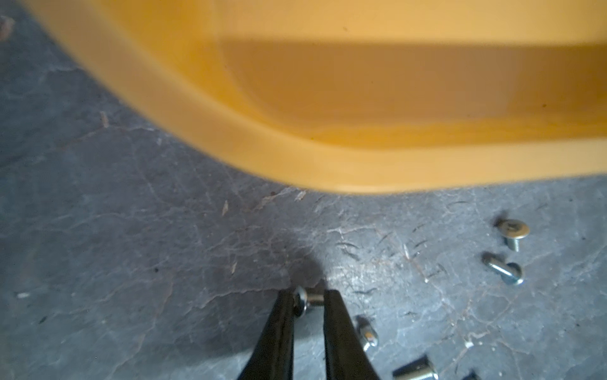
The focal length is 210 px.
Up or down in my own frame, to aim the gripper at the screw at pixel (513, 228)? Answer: Up.
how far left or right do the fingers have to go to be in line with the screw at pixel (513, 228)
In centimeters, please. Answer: 10.6 centimeters to the right.
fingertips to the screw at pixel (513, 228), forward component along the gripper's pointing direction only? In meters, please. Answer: 0.025 meters.
